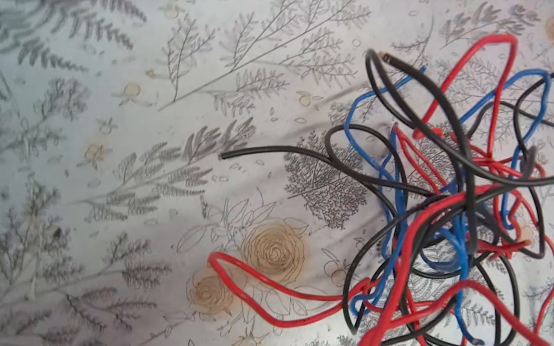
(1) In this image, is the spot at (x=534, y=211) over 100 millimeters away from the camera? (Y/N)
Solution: Y
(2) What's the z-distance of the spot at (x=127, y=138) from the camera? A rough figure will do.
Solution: About 207 millimeters
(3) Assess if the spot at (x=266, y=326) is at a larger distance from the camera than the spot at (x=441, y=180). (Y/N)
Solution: N
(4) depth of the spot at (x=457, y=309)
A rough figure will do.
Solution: About 197 millimeters
